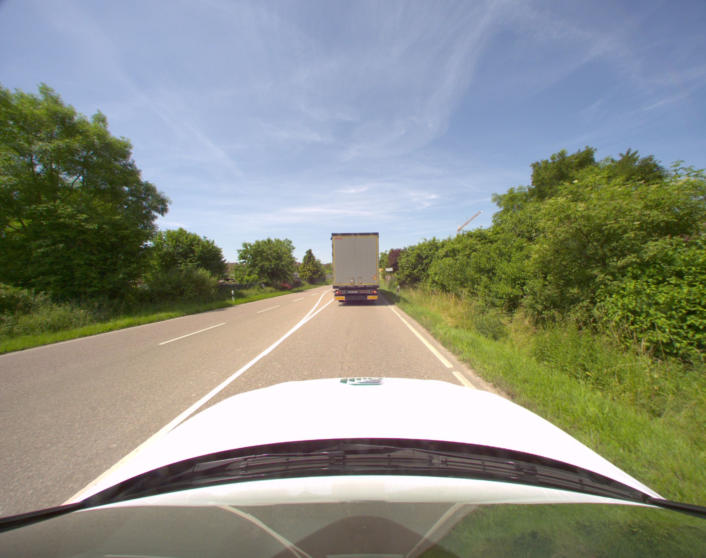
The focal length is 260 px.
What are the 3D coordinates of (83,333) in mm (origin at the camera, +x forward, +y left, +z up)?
(8424, 8749, -1761)

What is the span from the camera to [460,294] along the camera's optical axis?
11.4m

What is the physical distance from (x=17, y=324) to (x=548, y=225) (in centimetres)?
1551

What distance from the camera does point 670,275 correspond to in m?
5.09

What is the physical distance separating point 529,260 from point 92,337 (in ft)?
41.9

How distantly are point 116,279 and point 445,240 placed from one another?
74.5ft

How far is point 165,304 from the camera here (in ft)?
48.7

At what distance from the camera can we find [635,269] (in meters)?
5.39

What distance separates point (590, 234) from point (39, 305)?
18.6m

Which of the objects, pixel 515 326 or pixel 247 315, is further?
pixel 247 315

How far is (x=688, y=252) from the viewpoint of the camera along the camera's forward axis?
4.61 metres

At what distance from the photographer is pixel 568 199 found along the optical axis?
7136 millimetres

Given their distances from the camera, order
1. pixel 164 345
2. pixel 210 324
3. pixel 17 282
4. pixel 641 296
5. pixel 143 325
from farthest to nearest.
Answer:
pixel 17 282, pixel 143 325, pixel 210 324, pixel 164 345, pixel 641 296

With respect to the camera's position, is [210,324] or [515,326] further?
[210,324]

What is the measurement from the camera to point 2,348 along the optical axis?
661 centimetres

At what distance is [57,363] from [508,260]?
13.3m

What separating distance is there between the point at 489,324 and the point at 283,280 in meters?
28.6

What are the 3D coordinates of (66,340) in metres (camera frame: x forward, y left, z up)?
(7.88, 8.69, -1.84)

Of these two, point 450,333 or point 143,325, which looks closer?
point 450,333

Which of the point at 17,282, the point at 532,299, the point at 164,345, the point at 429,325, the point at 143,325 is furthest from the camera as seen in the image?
the point at 17,282

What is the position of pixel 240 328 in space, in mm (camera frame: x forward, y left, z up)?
(8524, 3791, -1611)

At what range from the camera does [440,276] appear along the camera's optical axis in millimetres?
12326

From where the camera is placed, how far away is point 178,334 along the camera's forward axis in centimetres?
773
